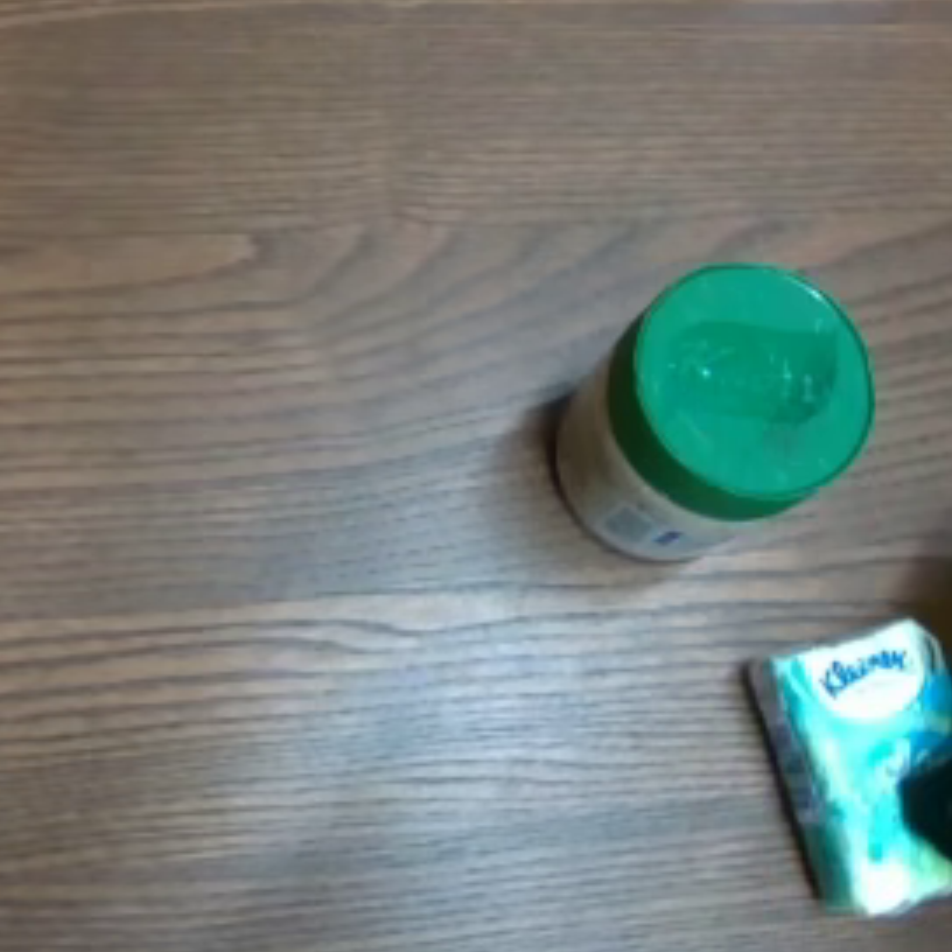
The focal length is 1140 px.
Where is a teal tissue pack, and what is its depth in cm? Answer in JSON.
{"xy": [859, 705], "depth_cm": 32.7}
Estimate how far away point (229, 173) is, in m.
0.38
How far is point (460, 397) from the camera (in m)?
0.37
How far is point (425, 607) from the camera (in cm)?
34.8
